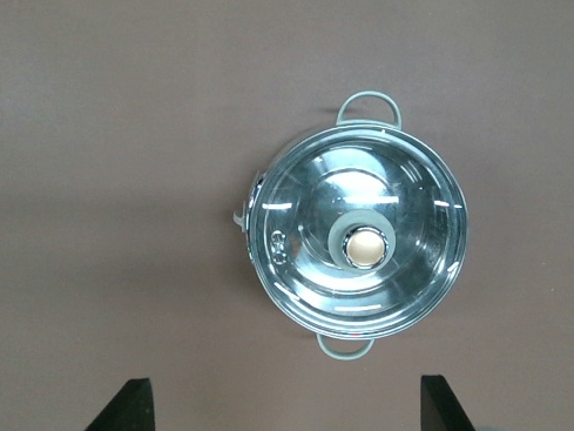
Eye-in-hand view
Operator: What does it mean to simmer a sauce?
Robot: To cook it gently just below boiling.
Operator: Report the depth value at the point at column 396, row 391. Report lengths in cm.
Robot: Around 66.7cm.
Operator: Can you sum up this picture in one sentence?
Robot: A shiny round cooking pot with a clear lid and pale handles sits on a plain brown surface, with two dark gripper fingers showing at the bottom edge.
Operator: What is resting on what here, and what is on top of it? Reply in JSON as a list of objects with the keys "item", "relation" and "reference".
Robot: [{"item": "pot", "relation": "on", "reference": "brown surface"}, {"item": "lid", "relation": "on", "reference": "pot"}, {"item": "knob", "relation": "on", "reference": "lid"}]
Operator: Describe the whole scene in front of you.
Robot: I'm looking down at a covered metal pot standing alone on a smooth brown surface. Its see-through lid has a round knob, and bright reflections show on the lid and the metal. The dark tips of my gripper poke in at the bottom of the view.
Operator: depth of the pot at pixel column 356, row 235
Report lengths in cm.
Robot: Around 44.7cm.
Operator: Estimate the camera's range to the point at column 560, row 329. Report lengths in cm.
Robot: Around 64.3cm.
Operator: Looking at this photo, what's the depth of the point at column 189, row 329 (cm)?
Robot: Around 65.9cm.
